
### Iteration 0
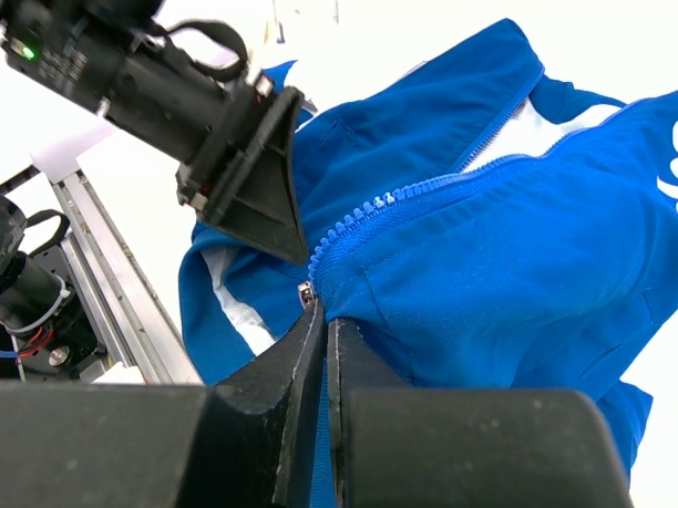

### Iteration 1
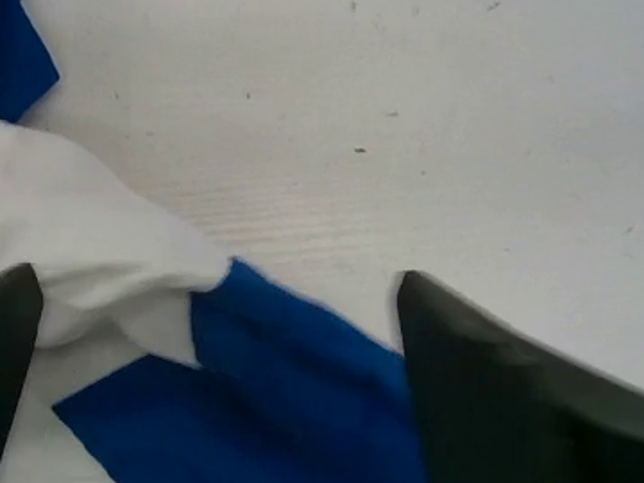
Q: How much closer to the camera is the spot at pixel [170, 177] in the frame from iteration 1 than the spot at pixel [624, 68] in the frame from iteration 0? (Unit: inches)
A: 6.3 in
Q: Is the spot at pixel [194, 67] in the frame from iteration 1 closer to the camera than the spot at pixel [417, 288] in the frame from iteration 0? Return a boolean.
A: false
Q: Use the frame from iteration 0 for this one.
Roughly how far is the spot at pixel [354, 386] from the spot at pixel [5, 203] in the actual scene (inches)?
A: about 16.5 in
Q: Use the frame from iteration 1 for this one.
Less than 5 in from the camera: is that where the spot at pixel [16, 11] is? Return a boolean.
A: false
